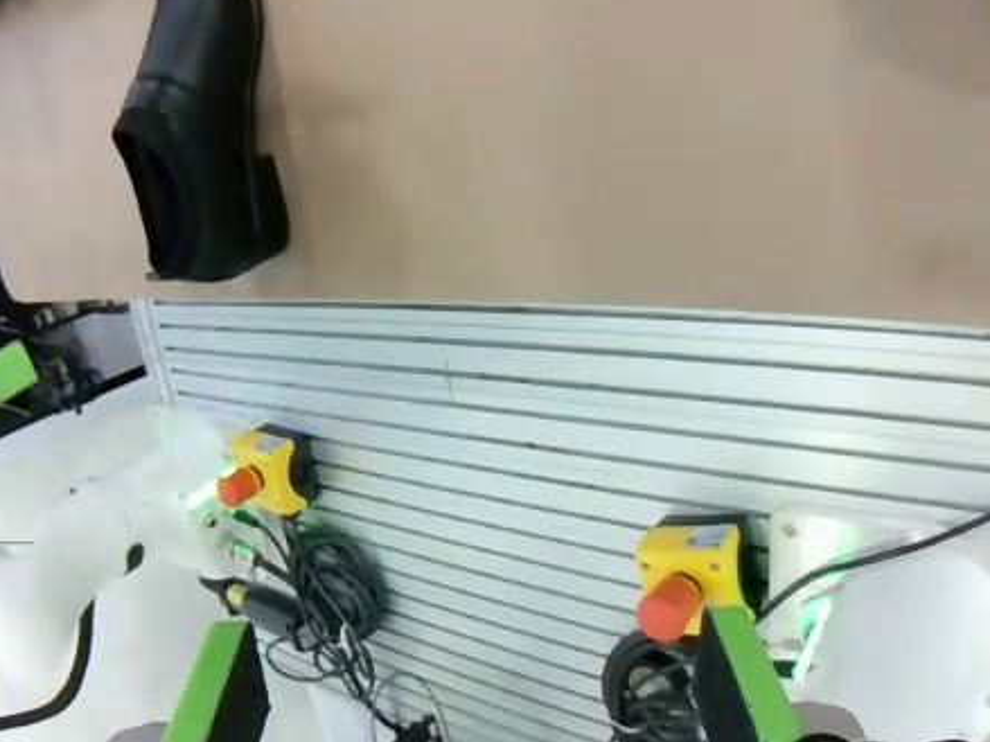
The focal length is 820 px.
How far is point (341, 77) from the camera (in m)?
0.486
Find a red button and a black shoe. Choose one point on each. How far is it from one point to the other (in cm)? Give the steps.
Red button: pixel (675, 603), depth ≈ 55.1 cm
Black shoe: pixel (208, 192), depth ≈ 49.6 cm
Gap in the image plane ≈ 41.6 cm
Depth gap = 55.1 - 49.6 = 5.5 cm
Straight-line distance = sqrt(gap in the image plane^2 + depth gap^2) = sqrt(41.6^2 + 5.5^2) = 42.0 cm
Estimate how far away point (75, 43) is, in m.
0.646
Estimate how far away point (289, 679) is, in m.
1.140
